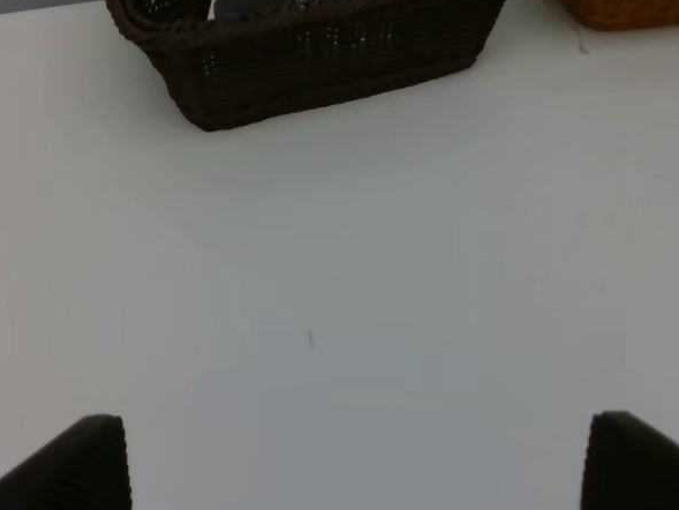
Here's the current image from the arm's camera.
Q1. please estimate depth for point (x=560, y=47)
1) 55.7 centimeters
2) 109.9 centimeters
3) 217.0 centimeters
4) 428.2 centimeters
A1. 1) 55.7 centimeters

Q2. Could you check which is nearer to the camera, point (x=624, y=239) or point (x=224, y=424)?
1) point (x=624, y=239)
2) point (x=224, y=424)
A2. 2) point (x=224, y=424)

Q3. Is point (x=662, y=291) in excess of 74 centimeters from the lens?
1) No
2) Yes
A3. 1) No

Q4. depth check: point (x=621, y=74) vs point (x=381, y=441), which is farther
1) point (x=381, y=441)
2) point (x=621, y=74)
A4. 2) point (x=621, y=74)

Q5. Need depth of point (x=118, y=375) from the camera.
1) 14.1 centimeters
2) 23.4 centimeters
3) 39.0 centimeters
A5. 3) 39.0 centimeters

